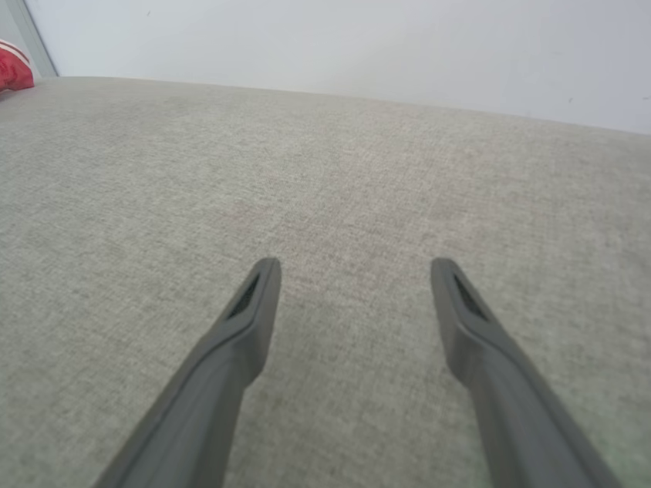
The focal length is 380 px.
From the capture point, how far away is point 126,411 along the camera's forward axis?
93mm

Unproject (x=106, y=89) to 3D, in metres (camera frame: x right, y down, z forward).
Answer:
(-0.190, -0.134, 0.336)

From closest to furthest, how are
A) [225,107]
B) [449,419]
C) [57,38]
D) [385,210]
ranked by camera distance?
[449,419], [385,210], [225,107], [57,38]

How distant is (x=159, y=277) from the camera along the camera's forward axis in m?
0.129

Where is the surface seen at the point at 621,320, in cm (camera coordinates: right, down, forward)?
(8.3, 2.1, 9.8)

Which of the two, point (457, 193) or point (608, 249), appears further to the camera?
point (457, 193)

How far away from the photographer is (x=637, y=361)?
0.289ft

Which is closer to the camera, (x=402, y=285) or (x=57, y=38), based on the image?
(x=402, y=285)

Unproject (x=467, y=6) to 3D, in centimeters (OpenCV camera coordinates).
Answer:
(15.1, -25.2, 38.5)

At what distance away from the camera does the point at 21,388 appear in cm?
10.1

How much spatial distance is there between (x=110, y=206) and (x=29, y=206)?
0.041 metres

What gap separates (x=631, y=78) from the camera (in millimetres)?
347

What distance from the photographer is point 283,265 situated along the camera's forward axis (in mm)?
129

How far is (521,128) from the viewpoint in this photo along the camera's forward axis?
210 millimetres

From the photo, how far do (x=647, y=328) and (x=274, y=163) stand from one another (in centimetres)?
16.1

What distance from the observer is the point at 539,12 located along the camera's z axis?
0.356 metres

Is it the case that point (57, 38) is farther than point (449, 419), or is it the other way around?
point (57, 38)

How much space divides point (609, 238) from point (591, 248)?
10 millimetres

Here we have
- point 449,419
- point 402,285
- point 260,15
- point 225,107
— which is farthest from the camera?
point 260,15

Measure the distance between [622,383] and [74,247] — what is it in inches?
7.13

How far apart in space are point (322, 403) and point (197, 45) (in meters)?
0.638

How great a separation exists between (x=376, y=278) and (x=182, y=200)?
0.096m

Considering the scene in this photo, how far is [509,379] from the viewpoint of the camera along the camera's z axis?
0.215 ft
